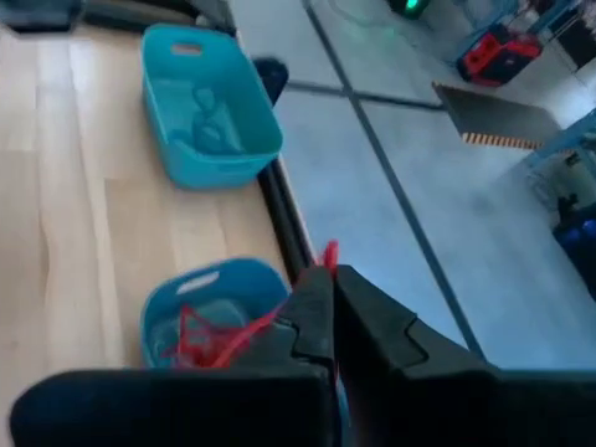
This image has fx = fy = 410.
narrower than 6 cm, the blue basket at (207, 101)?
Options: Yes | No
No

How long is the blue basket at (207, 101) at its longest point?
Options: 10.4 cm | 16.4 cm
16.4 cm

